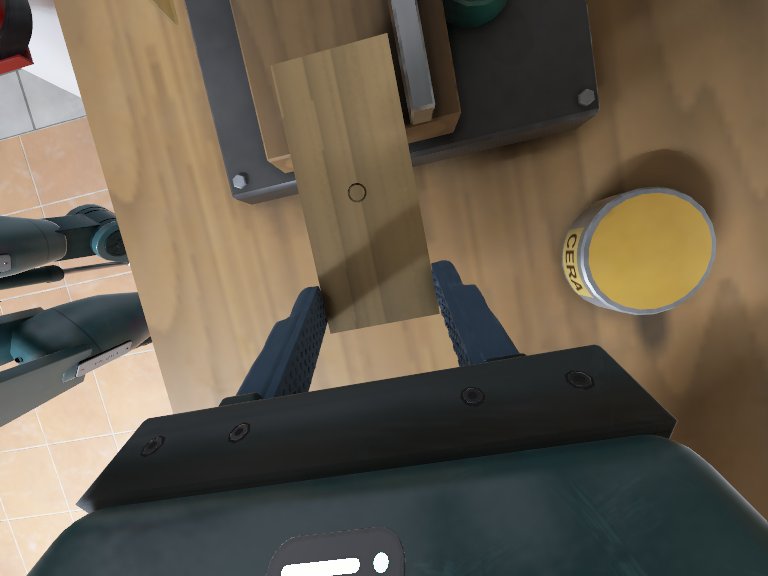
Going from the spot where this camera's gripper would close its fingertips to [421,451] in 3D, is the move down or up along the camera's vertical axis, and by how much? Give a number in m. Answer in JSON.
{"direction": "down", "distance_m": 0.028}

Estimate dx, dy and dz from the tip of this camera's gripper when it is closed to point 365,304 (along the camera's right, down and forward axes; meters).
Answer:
(-0.007, 0.008, -0.002)

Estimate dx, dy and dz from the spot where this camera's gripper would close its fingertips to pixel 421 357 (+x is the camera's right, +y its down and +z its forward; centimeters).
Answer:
(3.9, 6.6, 11.9)

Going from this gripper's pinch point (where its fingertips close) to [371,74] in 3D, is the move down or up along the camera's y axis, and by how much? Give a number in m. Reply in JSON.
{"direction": "up", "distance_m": 0.106}

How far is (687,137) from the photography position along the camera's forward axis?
0.235 meters

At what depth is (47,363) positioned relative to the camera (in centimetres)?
37.9

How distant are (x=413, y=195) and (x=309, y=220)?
56 mm

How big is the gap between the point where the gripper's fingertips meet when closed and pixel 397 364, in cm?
14.3

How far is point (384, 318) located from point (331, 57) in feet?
0.437

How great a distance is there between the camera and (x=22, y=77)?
1142 mm

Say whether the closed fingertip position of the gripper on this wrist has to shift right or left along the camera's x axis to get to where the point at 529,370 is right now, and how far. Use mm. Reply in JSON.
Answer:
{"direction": "right", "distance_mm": 34}

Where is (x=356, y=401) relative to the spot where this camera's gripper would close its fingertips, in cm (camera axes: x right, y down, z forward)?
(-0.3, 2.4, -9.1)

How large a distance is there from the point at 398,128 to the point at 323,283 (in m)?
0.087

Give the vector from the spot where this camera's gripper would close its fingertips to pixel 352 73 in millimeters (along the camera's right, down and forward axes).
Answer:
(-12, -107, -14)

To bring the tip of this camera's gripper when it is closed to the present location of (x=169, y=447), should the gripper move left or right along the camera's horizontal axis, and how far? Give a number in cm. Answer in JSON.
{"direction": "left", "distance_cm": 4.4}

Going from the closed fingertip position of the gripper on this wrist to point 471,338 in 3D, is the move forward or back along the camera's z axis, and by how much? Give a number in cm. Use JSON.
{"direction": "back", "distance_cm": 6.2}

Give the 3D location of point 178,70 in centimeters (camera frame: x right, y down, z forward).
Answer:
(-18.8, -19.9, 25.7)

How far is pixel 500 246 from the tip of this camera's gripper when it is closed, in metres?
0.154

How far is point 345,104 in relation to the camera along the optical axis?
0.140 m

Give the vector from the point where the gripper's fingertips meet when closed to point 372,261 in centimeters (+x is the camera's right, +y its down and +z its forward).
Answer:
(-0.3, -1.5, -0.5)
